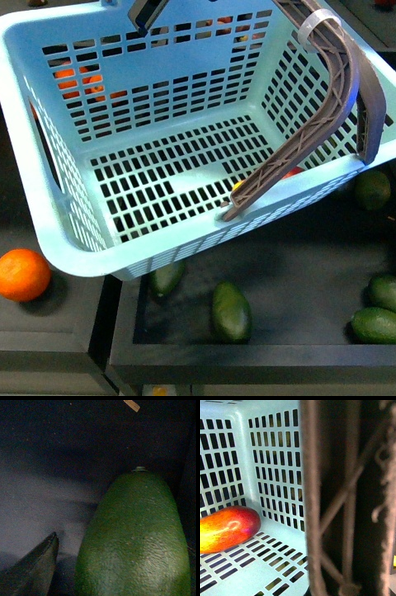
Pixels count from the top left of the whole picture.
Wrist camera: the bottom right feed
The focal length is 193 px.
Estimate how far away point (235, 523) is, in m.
0.285
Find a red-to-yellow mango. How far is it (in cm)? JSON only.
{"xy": [220, 529], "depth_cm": 27.2}
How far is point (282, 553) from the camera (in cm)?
29.7
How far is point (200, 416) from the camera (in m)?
0.254
